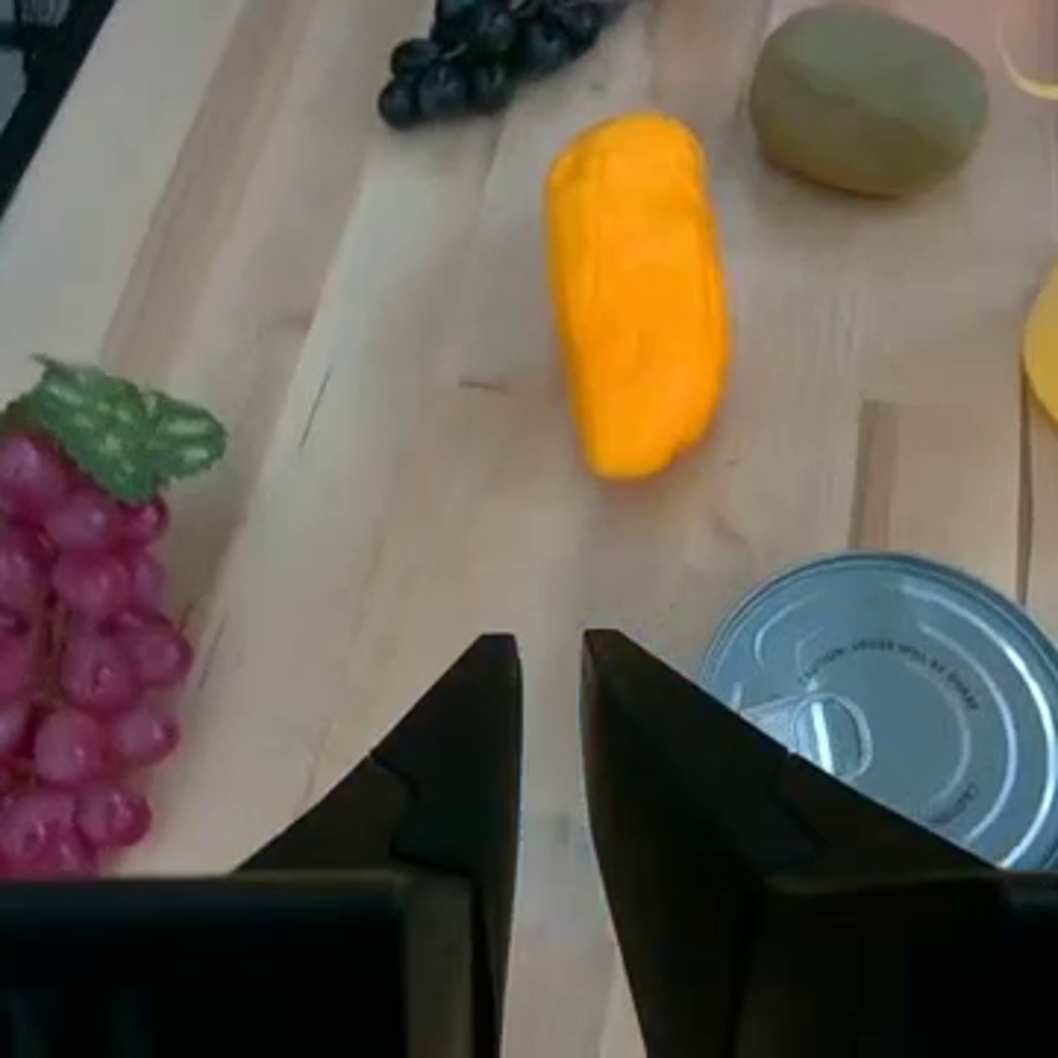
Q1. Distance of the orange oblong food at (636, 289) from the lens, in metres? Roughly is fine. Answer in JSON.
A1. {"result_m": 0.25}

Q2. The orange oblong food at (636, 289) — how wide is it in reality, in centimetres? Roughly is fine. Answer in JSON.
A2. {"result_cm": 5}

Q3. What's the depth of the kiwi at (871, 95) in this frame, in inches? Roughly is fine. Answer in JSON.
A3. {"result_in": 11}

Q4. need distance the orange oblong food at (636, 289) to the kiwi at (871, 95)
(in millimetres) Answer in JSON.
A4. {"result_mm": 98}

